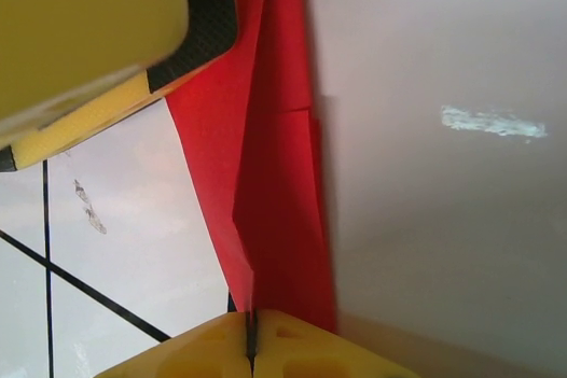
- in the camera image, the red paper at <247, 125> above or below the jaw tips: above
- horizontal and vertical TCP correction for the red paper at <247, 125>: left: 0 cm / up: 4 cm
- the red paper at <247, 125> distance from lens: 9 cm
